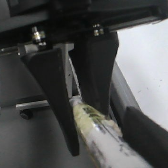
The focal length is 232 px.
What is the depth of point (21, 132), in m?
1.233
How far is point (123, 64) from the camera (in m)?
0.360
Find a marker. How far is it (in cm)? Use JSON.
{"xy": [105, 142], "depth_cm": 10.2}
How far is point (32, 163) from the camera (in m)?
1.118
